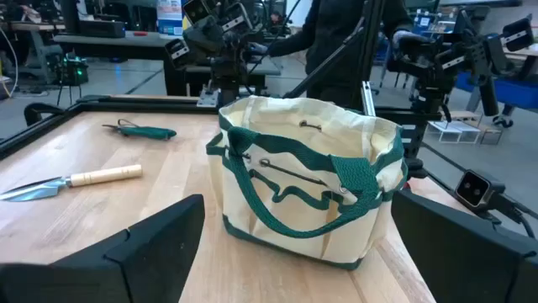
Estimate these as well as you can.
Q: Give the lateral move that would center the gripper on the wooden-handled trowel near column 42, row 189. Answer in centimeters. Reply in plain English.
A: I'd say 32.3 centimeters left.
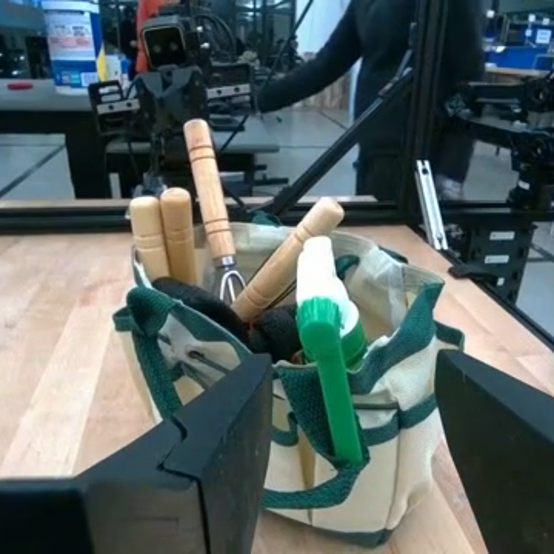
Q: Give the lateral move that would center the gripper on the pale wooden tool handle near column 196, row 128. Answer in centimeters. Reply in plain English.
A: I'd say 8.3 centimeters left.
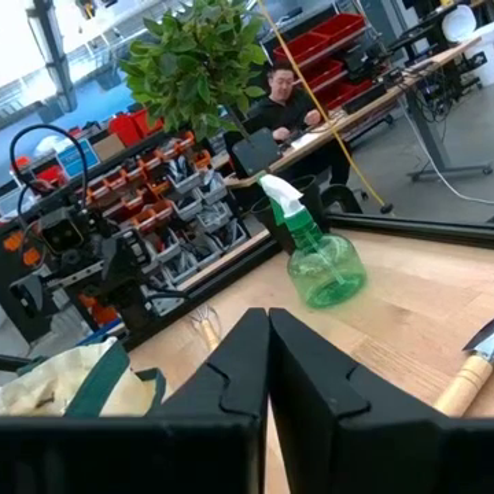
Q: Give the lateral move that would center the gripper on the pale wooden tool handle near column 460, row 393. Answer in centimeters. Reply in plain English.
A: I'd say 15.2 centimeters right.
